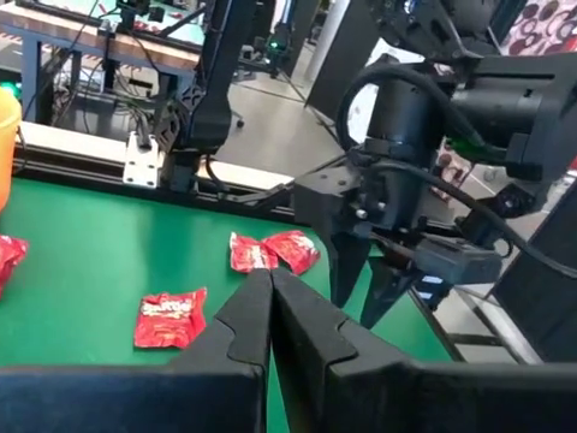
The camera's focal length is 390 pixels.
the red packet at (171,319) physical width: 0.067 meters
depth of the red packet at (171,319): 0.402 meters
